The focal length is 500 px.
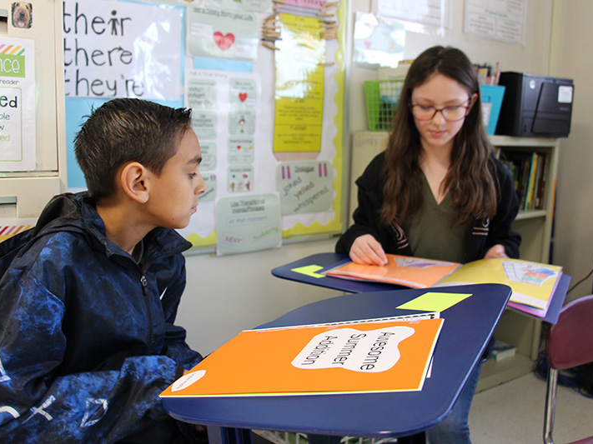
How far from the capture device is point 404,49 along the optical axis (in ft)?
7.68

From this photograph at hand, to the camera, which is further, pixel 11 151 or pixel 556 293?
pixel 556 293

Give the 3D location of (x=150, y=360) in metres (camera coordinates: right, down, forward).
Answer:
(-0.26, 0.24, 0.88)

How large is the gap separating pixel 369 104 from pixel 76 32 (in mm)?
1188

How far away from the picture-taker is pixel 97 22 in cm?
150

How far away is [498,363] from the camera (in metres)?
2.57

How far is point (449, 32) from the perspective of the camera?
2513 millimetres

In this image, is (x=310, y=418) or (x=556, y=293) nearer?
(x=310, y=418)

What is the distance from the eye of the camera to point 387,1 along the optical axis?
2.23 m

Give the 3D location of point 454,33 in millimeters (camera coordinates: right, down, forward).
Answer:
(802, -955, 2539)

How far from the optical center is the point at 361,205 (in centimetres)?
178

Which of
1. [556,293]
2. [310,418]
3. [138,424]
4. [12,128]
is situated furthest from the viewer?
[556,293]

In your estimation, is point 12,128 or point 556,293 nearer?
point 12,128

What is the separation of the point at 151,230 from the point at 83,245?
0.18 m

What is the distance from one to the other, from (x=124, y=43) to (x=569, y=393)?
8.10ft

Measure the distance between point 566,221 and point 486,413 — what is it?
129 cm

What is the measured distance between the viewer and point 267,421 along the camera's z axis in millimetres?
523

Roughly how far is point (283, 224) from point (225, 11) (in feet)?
2.72

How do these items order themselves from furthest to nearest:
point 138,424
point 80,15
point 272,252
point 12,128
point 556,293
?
point 272,252 → point 80,15 → point 556,293 → point 12,128 → point 138,424

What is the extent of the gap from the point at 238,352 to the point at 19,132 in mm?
658

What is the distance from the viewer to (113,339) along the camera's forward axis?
0.94m

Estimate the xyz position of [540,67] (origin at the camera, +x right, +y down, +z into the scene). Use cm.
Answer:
(143, -91, 296)

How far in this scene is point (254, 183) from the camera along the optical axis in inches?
76.0
